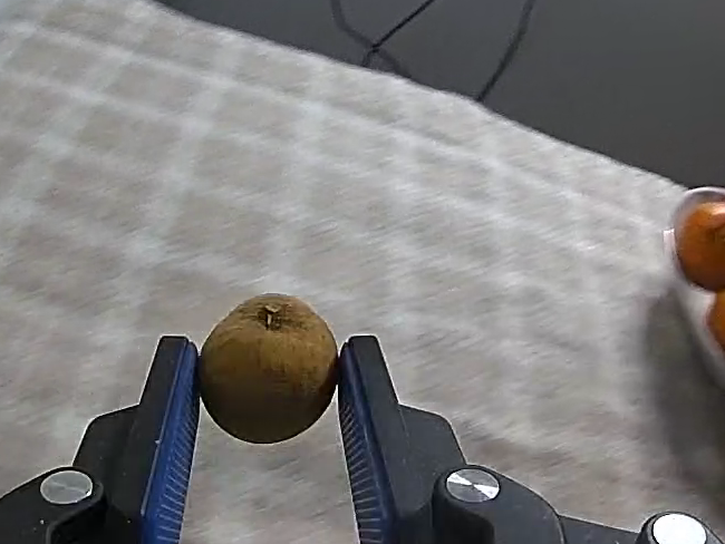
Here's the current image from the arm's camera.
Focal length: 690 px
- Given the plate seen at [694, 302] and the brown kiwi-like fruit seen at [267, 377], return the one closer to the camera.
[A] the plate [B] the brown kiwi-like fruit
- B
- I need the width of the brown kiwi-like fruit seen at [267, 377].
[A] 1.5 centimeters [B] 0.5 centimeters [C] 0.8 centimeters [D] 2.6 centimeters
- D
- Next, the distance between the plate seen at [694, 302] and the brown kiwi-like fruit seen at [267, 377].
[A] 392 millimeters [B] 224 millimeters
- B
